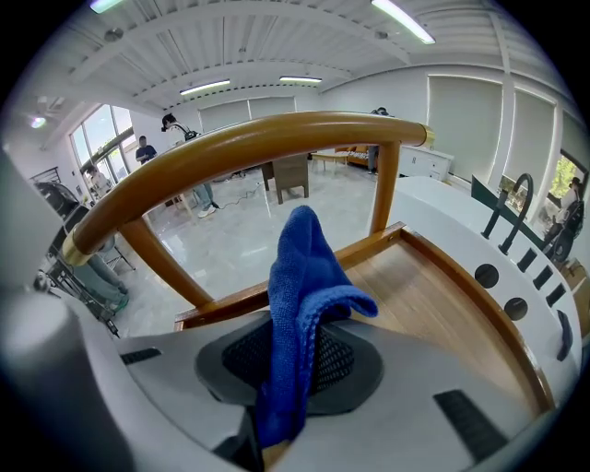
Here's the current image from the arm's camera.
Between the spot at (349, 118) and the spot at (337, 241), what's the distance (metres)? 1.18 m
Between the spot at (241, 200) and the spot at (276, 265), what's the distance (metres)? 2.32 m
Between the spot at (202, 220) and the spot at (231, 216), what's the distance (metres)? 0.50 m
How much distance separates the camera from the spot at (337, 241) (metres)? 1.19 m
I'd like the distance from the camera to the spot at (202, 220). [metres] 1.82 m
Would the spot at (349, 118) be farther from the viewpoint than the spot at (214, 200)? Nope
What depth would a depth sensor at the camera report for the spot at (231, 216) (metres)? 1.78 m
